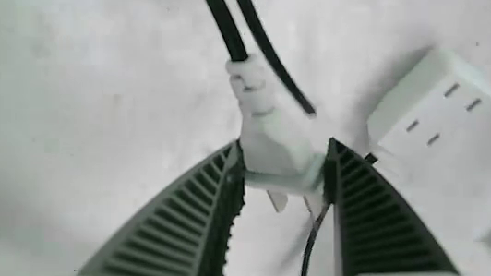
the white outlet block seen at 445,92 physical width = 3 cm
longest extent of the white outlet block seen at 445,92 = 5 cm
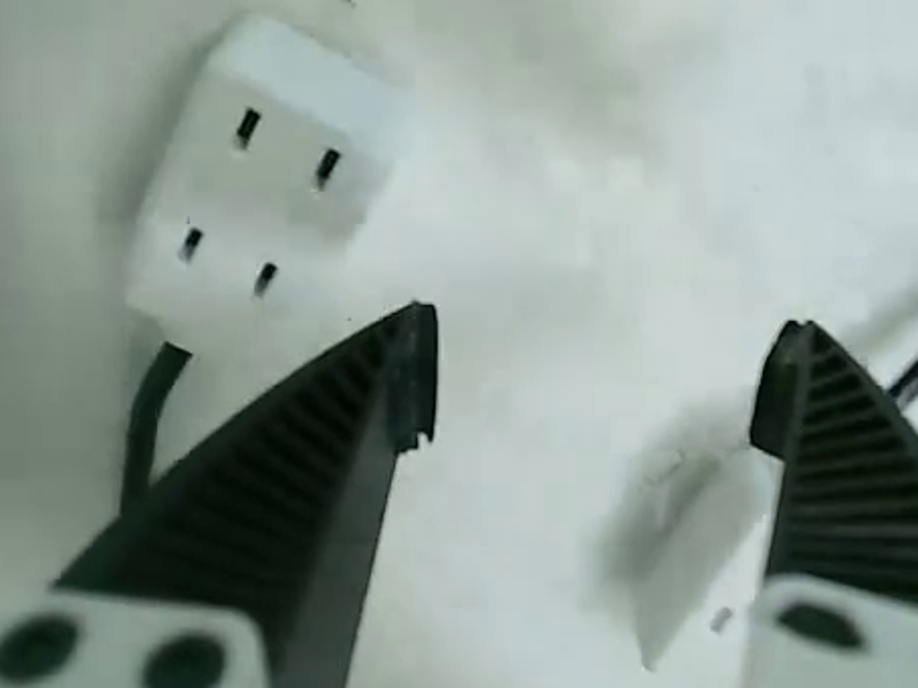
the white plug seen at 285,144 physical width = 3 cm
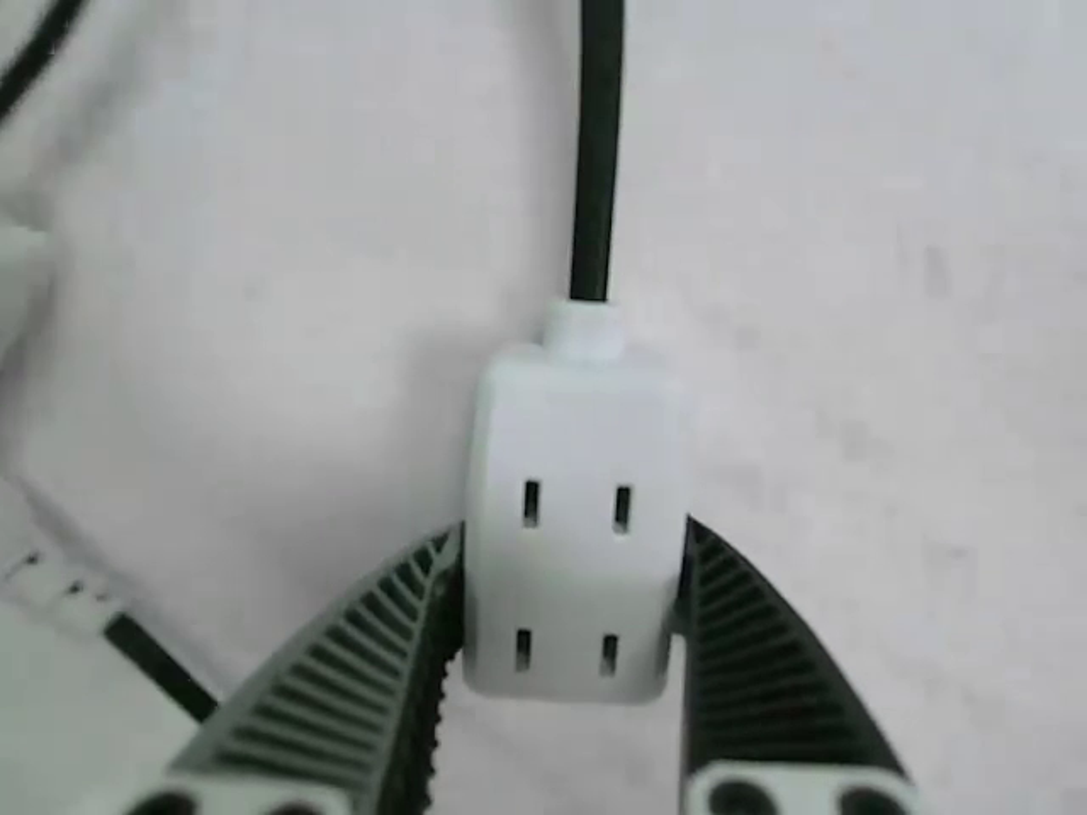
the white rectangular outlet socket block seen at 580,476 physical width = 3 cm
